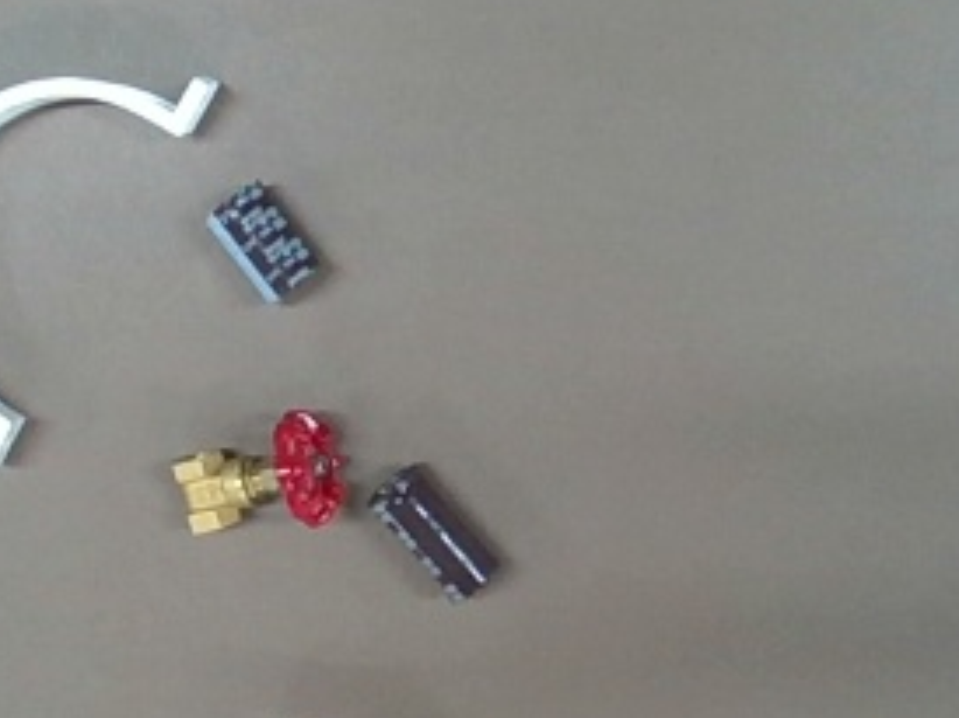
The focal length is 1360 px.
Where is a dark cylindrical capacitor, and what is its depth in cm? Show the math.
Location: (435, 530)
Edge pixels: (390, 476), (480, 588)
Apparent size = √((480 - 390)² + (588 - 476)²) = 144 px
True size ≈ 6.6 cm
Depth = focal length × true size / apparent size = 1360 × 6.6 / 144 = 62.3 cm
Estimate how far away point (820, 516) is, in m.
0.624
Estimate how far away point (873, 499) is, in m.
0.621
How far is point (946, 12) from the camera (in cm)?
57.6
